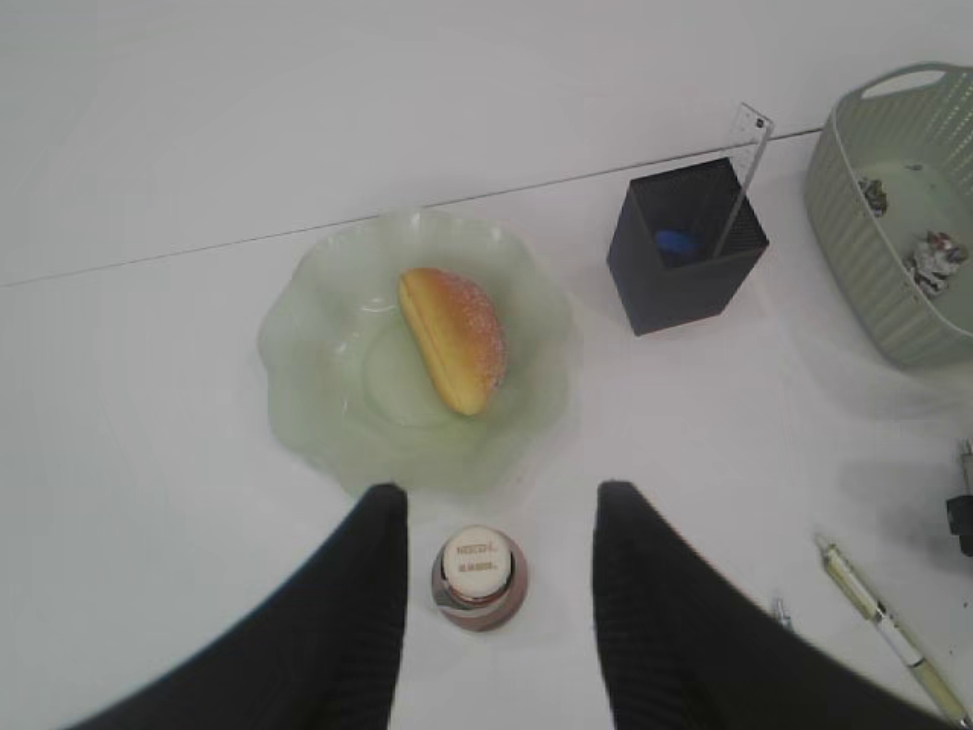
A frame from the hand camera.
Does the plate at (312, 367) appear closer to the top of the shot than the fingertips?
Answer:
yes
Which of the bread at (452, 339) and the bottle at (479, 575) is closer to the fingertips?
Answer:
the bottle
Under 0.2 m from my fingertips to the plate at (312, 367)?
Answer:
no
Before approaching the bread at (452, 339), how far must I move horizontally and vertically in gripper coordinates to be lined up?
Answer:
0.029 m left and 0.108 m down
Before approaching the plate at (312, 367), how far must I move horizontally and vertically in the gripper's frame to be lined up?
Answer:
0.130 m left and 0.136 m down
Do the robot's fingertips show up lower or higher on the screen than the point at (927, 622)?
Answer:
higher
